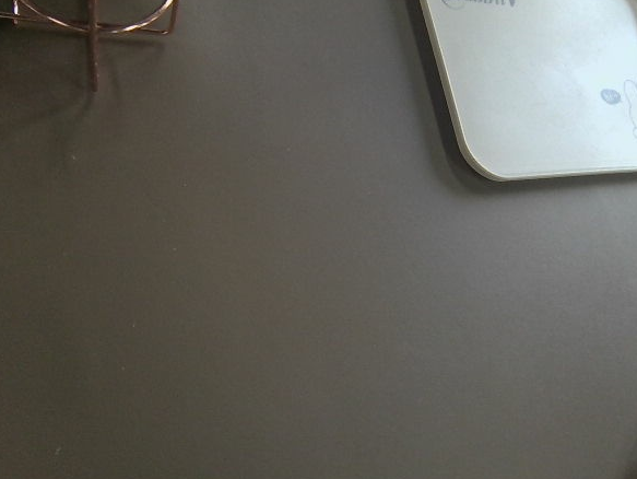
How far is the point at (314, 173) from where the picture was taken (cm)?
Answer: The range from the camera to the point at (314, 173) is 34.1 centimeters.
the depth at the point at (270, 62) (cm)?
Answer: Measured from the camera, the point at (270, 62) is 35.0 centimeters away.
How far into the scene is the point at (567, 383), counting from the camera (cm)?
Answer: The camera sees the point at (567, 383) at a depth of 37.7 centimeters.
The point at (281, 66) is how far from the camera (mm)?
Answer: The point at (281, 66) is at a depth of 353 millimeters.
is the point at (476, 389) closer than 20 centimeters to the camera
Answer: No
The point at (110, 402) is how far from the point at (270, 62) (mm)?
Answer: The straight-line distance between the point at (270, 62) and the point at (110, 402) is 237 millimeters.
